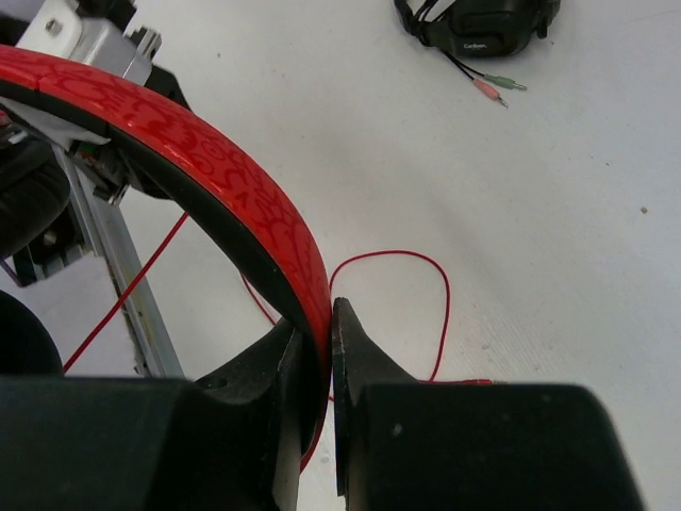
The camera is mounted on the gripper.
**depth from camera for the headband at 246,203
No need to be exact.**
0.10 meters

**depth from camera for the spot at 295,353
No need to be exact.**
0.11 meters

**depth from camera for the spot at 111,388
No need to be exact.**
0.03 meters

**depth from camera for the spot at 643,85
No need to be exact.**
0.42 meters

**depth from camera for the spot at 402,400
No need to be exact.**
0.04 meters

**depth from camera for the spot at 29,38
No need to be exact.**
0.16 meters

